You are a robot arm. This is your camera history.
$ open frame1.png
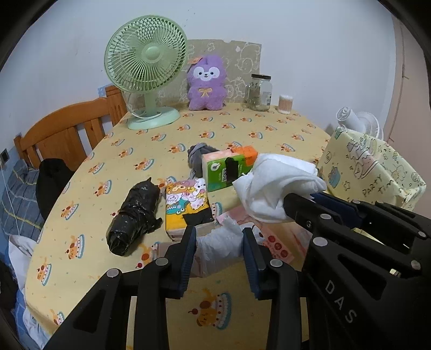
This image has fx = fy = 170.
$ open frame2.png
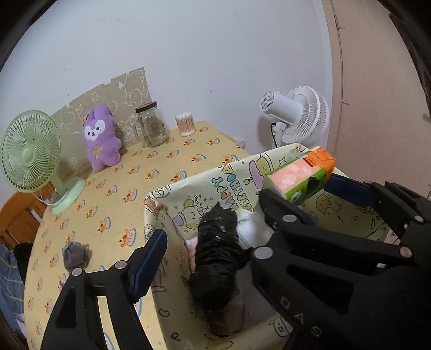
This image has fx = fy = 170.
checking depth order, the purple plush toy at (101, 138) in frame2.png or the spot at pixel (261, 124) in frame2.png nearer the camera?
the purple plush toy at (101, 138) in frame2.png
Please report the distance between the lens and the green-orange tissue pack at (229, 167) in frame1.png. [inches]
8.2 inches
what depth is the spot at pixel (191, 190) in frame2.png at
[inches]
6.6 inches
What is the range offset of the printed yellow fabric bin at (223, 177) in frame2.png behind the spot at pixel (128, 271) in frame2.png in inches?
4.3 inches
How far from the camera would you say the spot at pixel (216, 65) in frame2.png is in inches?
20.4 inches
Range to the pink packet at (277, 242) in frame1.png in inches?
6.4 inches
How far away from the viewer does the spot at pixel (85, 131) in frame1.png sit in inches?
22.2 inches
